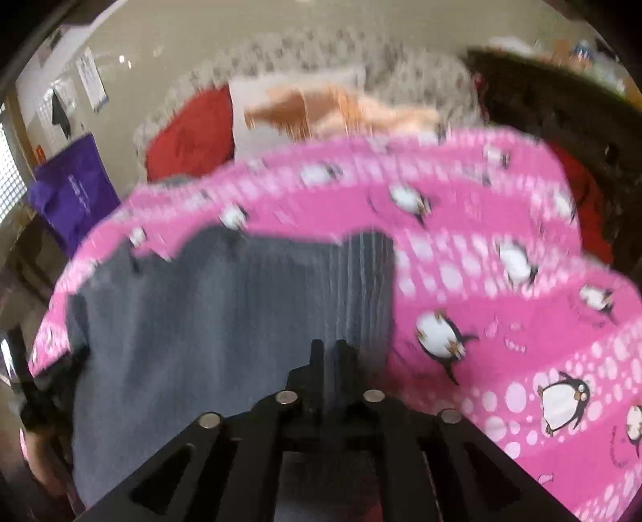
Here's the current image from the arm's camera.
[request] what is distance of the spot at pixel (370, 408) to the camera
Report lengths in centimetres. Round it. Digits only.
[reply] 7
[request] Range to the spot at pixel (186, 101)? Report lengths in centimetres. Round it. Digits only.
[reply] 62
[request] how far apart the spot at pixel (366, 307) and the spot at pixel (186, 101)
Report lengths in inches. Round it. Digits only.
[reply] 39
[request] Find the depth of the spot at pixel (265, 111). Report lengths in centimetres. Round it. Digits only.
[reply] 50
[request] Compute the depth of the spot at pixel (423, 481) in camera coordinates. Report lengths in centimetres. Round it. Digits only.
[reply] 4
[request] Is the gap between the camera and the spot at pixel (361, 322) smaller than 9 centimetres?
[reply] no
